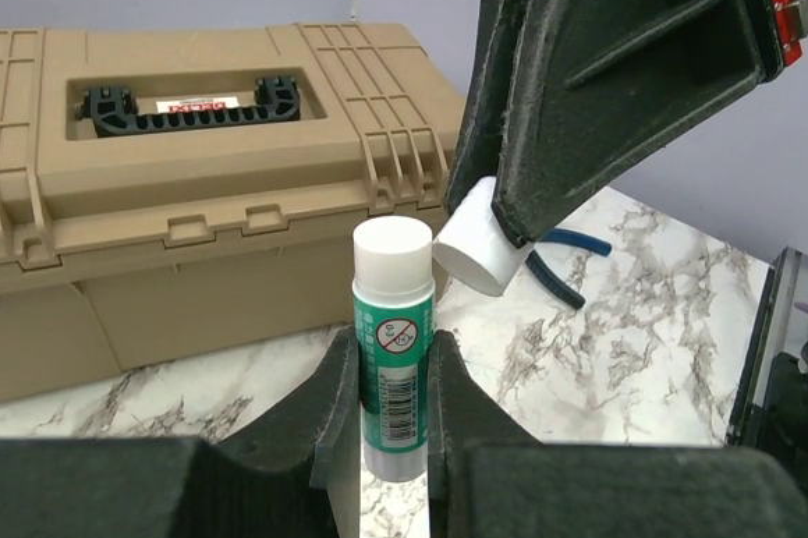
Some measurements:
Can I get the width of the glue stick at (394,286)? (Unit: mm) 16 millimetres.
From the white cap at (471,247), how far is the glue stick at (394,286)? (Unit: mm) 19 millimetres.
